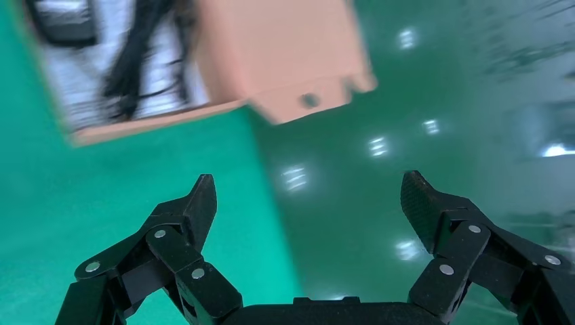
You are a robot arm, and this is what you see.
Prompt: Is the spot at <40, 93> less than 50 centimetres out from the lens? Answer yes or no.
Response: yes

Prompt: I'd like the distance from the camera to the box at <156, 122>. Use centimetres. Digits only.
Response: 31.8

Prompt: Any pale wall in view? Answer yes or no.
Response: no

